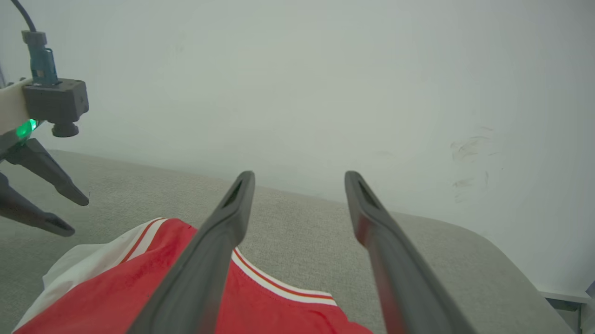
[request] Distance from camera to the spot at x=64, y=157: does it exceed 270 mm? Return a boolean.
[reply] true
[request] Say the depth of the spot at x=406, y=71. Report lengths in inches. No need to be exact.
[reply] 20 in
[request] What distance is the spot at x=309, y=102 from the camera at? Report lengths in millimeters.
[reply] 556 mm
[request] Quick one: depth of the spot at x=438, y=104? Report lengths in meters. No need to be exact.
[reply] 0.51 m
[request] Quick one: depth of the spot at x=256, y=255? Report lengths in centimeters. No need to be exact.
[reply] 28 cm
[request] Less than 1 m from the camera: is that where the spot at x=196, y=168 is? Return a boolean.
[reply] true
